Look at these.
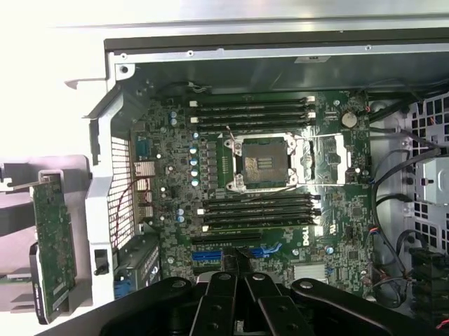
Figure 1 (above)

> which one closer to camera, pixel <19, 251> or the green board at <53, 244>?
the green board at <53, 244>
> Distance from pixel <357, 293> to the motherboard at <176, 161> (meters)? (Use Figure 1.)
0.300 meters
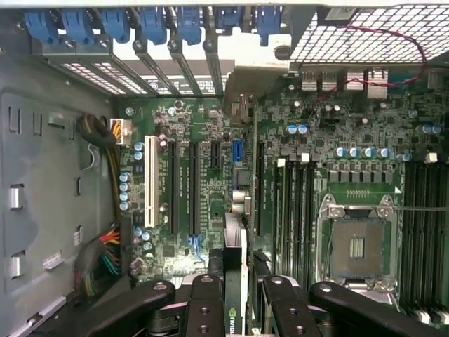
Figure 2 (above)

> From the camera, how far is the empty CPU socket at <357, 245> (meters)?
0.264 meters
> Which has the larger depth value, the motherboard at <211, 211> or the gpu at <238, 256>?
the motherboard
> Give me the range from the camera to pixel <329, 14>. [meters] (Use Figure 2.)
0.125 meters
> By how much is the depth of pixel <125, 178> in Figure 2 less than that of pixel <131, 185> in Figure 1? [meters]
0.058 meters
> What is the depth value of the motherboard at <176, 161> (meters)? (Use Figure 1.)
0.356 meters
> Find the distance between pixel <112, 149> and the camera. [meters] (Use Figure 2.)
0.256 meters
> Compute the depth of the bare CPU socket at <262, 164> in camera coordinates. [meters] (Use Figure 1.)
0.357 meters
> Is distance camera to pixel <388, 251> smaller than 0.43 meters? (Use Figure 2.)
yes
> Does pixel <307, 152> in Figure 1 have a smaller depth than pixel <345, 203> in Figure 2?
no
